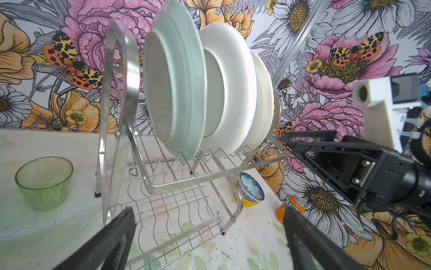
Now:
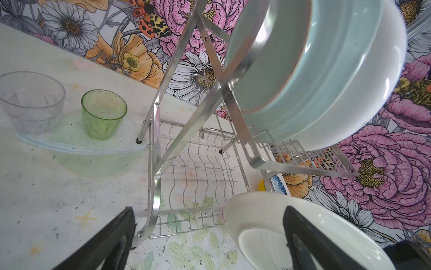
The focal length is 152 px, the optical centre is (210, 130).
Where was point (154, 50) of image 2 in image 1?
[97, 100]
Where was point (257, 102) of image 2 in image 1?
[166, 131]
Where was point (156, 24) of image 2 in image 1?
[91, 76]
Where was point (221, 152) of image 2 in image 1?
[191, 172]
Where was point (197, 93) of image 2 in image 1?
hidden
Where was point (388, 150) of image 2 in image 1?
[326, 119]
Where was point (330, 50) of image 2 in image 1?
[186, 85]
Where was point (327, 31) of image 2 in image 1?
[180, 72]
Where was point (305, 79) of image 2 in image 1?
[182, 108]
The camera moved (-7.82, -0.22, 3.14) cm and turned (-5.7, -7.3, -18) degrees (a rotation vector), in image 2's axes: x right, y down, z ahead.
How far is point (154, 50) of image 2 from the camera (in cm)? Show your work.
Match in image 1: (97, 100)
Lens distortion: small, but non-square pixels can throw off triangulation
Depth ≈ 52.4 cm
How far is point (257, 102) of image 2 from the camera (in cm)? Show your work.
Match in image 1: (166, 131)
Lens distortion: small
Without the rotation = (166, 131) rotated by (5.7, 7.3, 18) degrees = (190, 106)
Shift in x = 190 - 257 = -67 px
Pixels from centre = 190 - 210 = -20 px
Depth = (focal length · move right - pixels from centre · move ahead) / shift = (152 · (-7.82) - (-20) · 3.14) / (-67) = (-1188.64 - (-62.8)) / (-67) = -1125.84 / (-67) = 16.8 cm
